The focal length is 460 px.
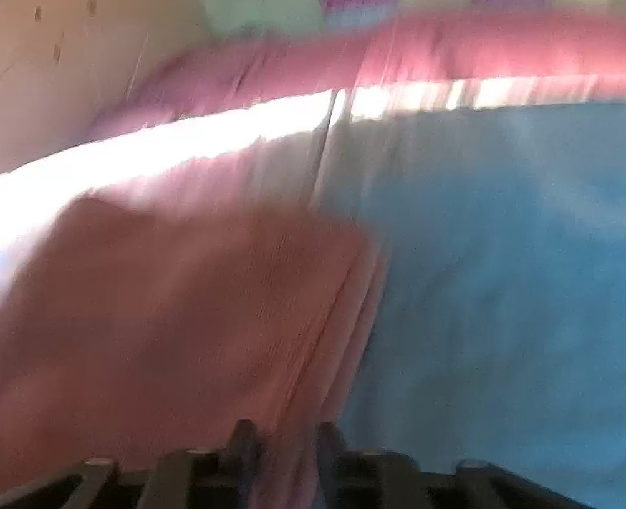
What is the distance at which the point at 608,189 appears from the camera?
0.851 ft

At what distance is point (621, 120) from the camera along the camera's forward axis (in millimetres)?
311

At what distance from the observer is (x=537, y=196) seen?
270 millimetres

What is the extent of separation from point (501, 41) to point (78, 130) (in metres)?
1.329

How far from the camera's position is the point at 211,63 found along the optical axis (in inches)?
70.31

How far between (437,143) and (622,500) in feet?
0.889

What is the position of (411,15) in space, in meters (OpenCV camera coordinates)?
(0.385, -0.946, 1.629)

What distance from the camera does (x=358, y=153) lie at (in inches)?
13.93

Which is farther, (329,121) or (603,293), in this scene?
(329,121)

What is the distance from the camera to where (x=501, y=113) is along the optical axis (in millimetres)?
350

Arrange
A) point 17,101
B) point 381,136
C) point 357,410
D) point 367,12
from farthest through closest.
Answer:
point 367,12
point 17,101
point 381,136
point 357,410

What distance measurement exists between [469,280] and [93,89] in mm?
1600

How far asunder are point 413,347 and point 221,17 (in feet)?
8.432

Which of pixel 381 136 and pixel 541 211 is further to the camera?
pixel 381 136

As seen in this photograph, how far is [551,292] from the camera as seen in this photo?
21.4 centimetres

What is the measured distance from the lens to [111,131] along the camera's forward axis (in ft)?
4.400

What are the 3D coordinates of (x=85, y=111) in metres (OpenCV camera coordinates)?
(-0.756, -0.513, 1.403)

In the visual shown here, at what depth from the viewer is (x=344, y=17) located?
223.7cm

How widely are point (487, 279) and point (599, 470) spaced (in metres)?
0.113

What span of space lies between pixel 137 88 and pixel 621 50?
66.47 inches

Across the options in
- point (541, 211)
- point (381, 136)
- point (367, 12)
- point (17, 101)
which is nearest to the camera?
point (541, 211)

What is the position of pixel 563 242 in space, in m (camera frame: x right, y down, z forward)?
(0.141, -0.012, 0.236)

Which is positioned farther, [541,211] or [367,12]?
[367,12]
